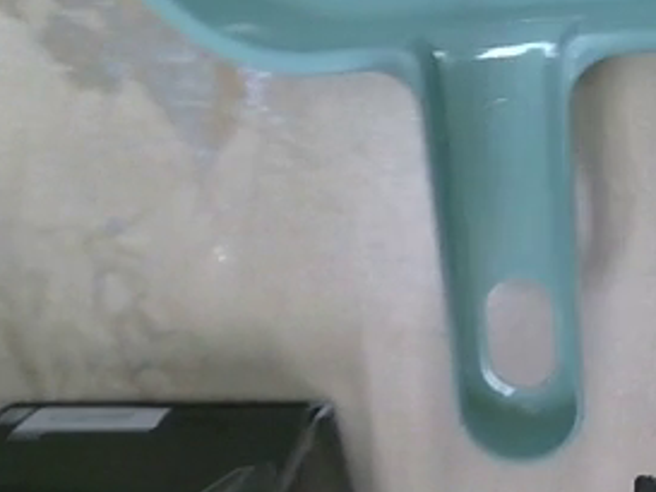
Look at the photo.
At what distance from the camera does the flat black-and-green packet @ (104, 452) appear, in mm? About 242 millimeters from the camera.
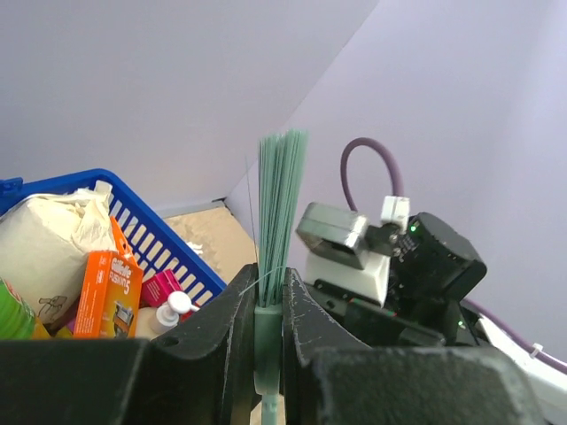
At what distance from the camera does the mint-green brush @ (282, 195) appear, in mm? About 118 millimeters from the camera.
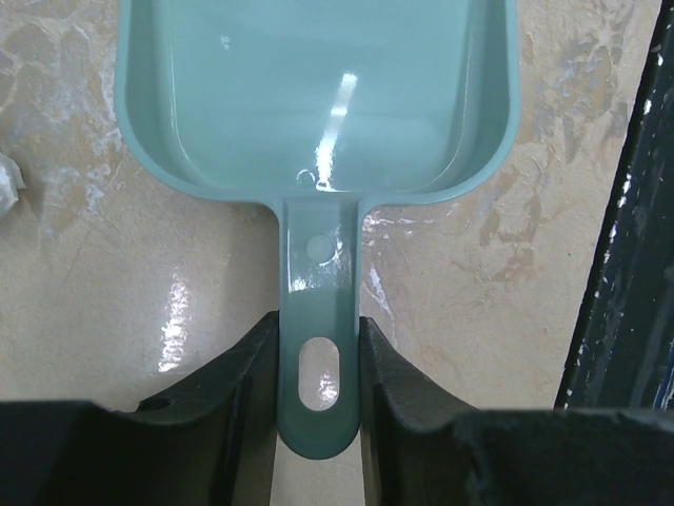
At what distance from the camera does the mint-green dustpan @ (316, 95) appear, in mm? About 159 millimeters from the camera.
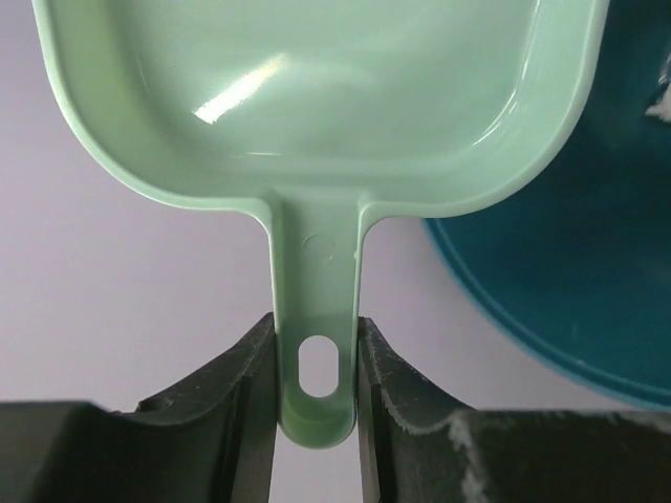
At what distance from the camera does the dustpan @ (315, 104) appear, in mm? About 130 millimeters from the camera.
